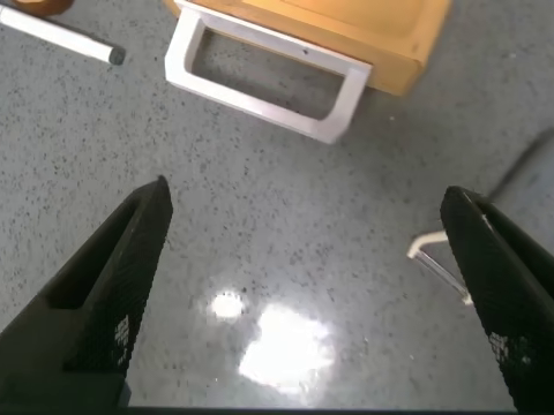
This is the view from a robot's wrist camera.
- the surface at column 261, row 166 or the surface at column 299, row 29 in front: the surface at column 299, row 29
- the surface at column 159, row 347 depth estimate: 33 cm
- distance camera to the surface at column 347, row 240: 31 cm
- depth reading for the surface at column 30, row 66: 34 cm
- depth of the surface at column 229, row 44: 32 cm
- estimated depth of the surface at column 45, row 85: 34 cm
